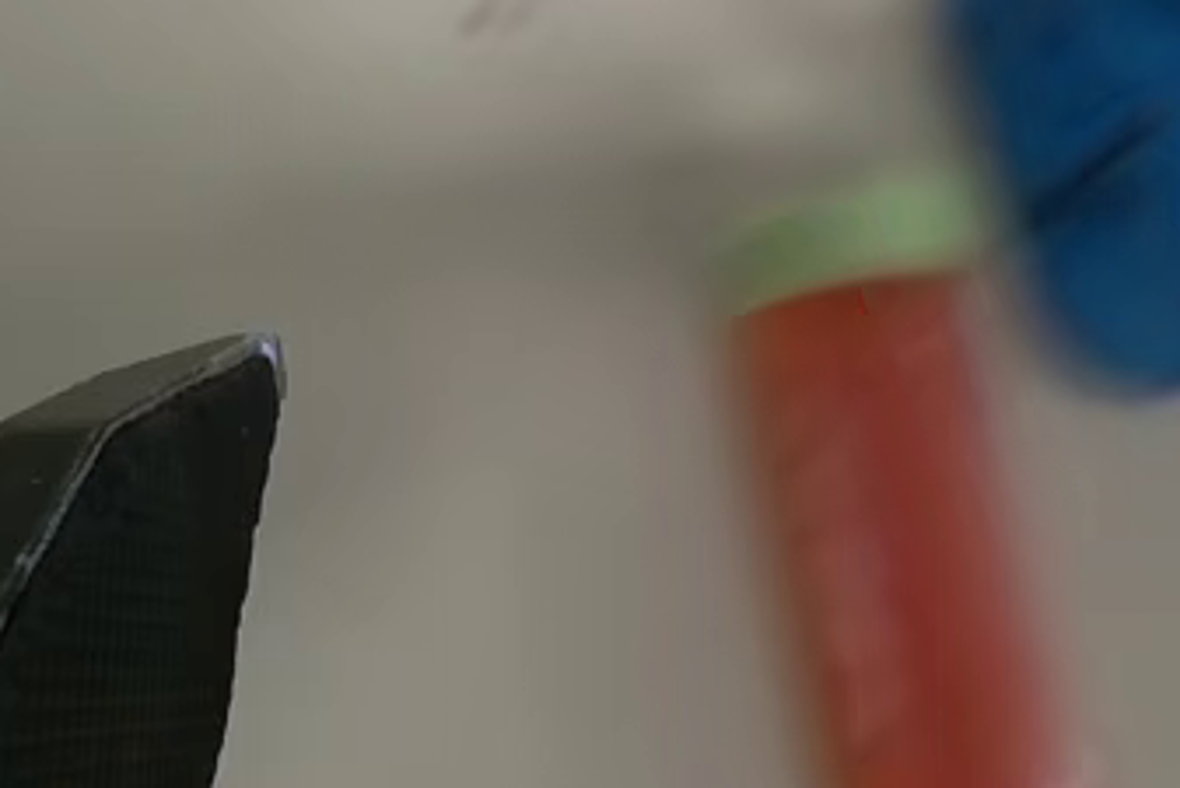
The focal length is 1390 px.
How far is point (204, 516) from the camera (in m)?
0.085
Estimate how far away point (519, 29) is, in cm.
20.0
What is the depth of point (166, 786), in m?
0.077
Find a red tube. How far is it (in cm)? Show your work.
Location: (933, 684)
Edges: (798, 671), (1034, 623)
Apparent size = sqrt((1034 - 798)^2 + (671 - 623)^2) = 241 px
Physical size: about 2.9 cm
Depth = focal length * physical size / apparent size = 1390 * 2.9 / 241 = 16.7 cm
